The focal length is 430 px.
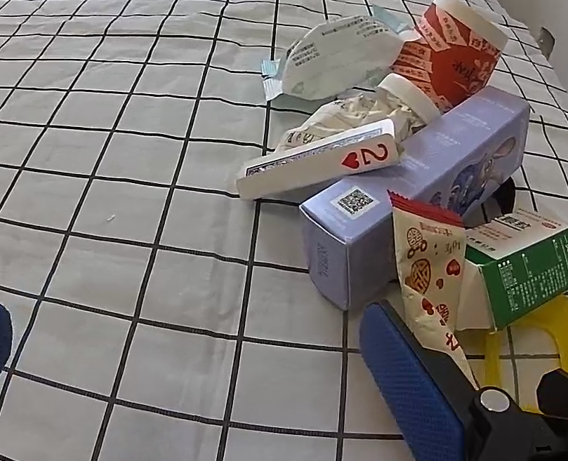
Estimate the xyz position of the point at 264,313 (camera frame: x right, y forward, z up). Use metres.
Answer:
(-0.008, 0.192, -0.037)

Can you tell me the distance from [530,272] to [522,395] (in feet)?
0.20

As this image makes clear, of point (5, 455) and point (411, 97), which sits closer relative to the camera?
point (5, 455)

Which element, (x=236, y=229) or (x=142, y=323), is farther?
(x=236, y=229)

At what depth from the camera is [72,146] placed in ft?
0.77

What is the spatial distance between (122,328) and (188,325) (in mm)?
29

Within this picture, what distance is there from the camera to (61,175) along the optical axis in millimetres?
219

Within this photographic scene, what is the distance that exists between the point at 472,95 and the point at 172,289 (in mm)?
205

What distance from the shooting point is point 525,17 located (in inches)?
34.78

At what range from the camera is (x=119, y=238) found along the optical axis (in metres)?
0.20

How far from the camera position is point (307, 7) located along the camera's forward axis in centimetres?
36.8

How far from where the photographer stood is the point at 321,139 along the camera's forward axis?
0.20 m

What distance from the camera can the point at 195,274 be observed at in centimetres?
19.7

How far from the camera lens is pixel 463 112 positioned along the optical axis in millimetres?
210

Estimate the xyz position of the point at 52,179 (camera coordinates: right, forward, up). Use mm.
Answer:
(-129, 216, 28)

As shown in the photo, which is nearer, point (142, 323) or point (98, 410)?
point (98, 410)

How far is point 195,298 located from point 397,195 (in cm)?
9.8

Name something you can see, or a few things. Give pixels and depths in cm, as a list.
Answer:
- playing-card pack [316, 160]: 19.4 cm
